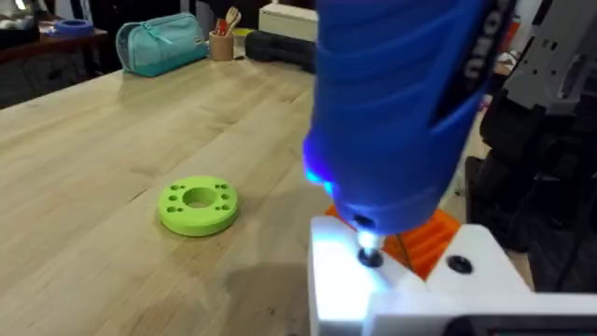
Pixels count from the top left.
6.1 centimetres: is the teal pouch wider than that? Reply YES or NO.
YES
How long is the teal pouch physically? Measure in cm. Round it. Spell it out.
Twenty-one centimetres
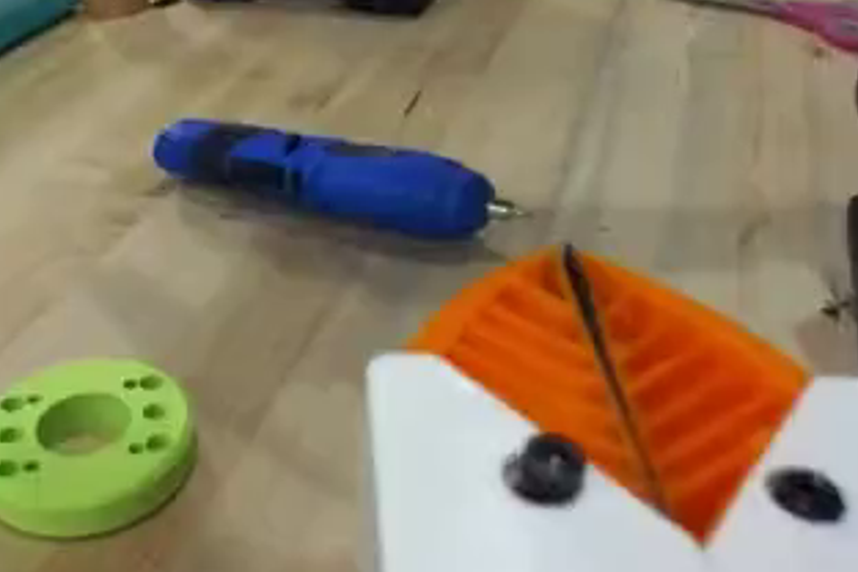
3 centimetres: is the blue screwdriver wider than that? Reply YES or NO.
YES
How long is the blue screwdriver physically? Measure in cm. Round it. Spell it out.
Twenty-two centimetres
